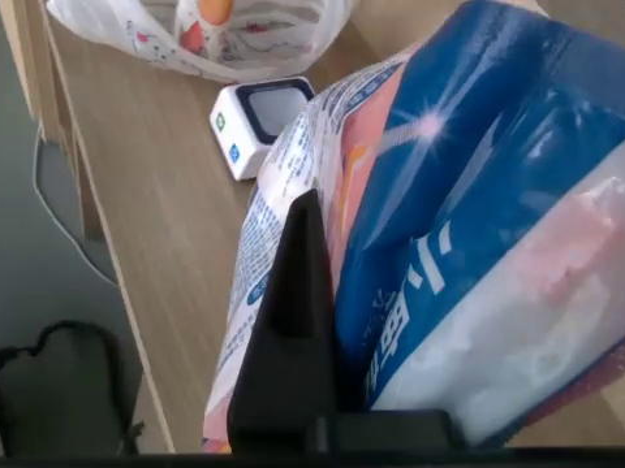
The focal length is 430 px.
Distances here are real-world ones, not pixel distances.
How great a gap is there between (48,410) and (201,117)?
0.775m

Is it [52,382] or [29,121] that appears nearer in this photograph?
[52,382]

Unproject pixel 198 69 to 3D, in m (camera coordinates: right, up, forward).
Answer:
(-0.138, 0.200, 0.509)

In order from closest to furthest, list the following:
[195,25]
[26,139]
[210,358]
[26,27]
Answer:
[210,358] → [195,25] → [26,27] → [26,139]

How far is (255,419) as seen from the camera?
0.208 feet

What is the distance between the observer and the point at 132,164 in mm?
434

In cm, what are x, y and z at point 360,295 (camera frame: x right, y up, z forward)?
(0.8, -1.0, 7.0)

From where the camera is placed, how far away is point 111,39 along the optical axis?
0.475m

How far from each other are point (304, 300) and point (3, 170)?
1.333 m

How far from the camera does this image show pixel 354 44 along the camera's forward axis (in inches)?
28.67

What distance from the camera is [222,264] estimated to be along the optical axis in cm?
42.2

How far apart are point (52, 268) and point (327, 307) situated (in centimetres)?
116.1

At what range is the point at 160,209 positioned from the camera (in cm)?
42.3

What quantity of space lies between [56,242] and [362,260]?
1.207m

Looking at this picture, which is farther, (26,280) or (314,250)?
(26,280)

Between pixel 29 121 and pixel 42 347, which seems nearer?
pixel 42 347

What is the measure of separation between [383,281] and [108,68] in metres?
0.525

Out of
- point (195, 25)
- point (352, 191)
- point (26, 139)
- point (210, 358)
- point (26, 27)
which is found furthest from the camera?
point (26, 139)

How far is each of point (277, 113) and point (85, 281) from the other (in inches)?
32.61

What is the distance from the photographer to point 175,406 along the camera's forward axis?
341 millimetres

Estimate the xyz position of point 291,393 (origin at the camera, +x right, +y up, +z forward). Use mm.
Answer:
(-3, -25, 66)

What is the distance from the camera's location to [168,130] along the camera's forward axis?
47.6cm

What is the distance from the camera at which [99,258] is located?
1098mm
